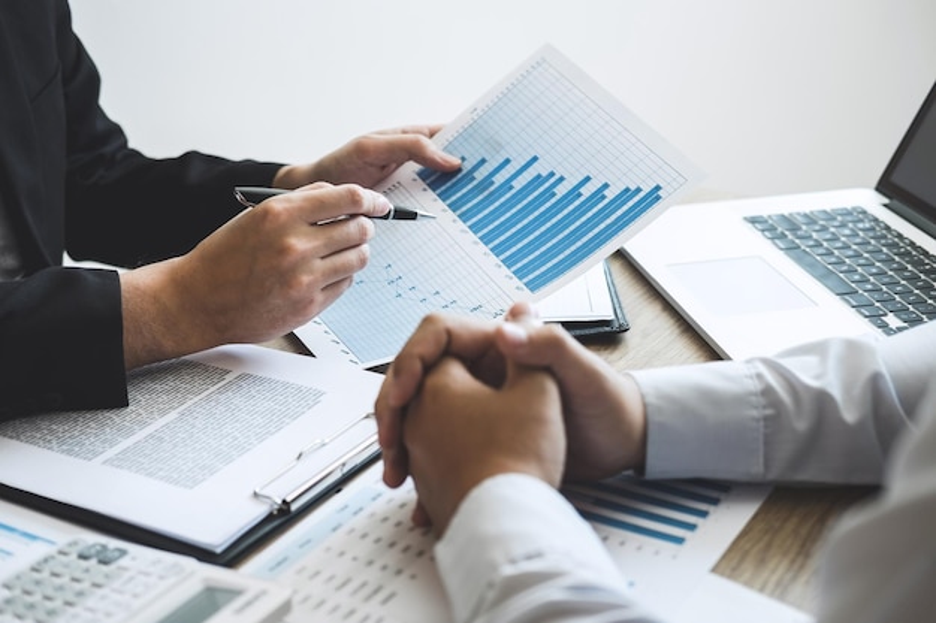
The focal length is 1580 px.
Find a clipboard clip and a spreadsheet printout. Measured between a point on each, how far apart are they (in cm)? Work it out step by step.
Clipboard clip: at (323, 472), depth ~ 89.8 cm
Spreadsheet printout: at (506, 208), depth ~ 113.0 cm
Gap in the image plane ~ 19.8 cm
Depth gap = 113.0 - 89.8 = 23.2 cm
Distance = sqrt(gap in the image plane**2 + depth gap**2) = sqrt(19.8**2 + 23.2**2) = 30.5 cm
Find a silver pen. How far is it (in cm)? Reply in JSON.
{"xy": [266, 193], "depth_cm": 115.7}
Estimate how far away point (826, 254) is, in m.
1.177
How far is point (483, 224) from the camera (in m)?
1.135
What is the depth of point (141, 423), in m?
0.961
